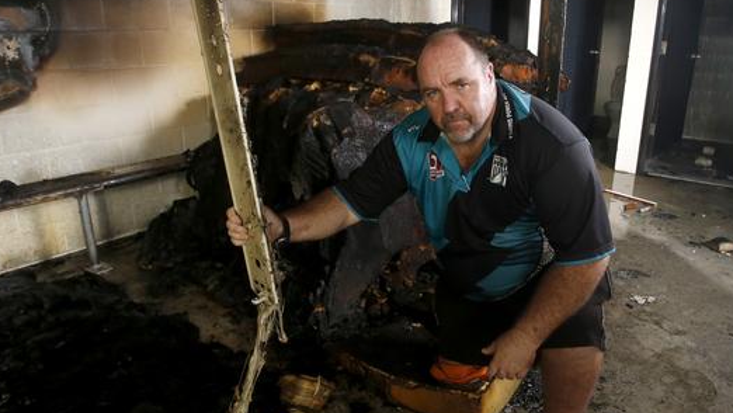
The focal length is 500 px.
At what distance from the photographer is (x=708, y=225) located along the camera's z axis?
388cm

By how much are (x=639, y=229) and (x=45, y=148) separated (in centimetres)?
412

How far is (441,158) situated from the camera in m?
1.75

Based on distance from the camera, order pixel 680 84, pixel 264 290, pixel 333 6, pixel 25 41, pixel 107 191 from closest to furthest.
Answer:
1. pixel 264 290
2. pixel 25 41
3. pixel 107 191
4. pixel 333 6
5. pixel 680 84

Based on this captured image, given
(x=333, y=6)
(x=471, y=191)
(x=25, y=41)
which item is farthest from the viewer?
(x=333, y=6)

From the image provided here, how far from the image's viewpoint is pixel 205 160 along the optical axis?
10.8ft

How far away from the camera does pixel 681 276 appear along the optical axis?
10.2 feet

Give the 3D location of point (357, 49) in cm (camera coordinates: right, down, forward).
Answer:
(-6, -100, 317)

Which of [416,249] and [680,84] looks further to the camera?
[680,84]

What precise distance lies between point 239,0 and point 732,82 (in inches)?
221

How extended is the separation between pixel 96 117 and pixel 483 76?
273 centimetres

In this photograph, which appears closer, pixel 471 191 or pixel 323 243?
pixel 471 191

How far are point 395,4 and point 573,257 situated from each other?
15.1ft

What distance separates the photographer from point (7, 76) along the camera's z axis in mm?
2785

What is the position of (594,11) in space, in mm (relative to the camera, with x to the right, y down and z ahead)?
(2755, -2362, 6222)

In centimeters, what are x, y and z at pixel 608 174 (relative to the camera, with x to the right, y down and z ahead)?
(241, -32, 518)

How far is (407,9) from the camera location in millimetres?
5636

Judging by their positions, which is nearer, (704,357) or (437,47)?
(437,47)

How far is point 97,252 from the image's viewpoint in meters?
3.24

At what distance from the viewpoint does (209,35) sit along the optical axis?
1.22 meters

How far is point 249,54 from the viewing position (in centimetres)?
405

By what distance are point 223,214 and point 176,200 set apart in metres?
0.86

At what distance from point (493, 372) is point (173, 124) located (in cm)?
301
